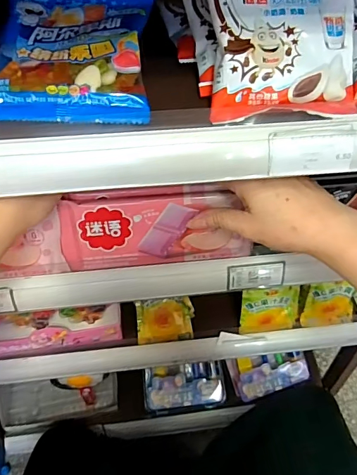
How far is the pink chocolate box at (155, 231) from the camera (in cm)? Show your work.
Edge pixels: (61, 248), (248, 241)
Actual size ~ 18.8 cm
Apparent size = sqrt((248 - 61)**2 + (248 - 241)**2) = 187 px
Focal length ~ 400 px
Depth = focal length * actual size / apparent size = 400 * 18.8 / 187 = 40.2 cm
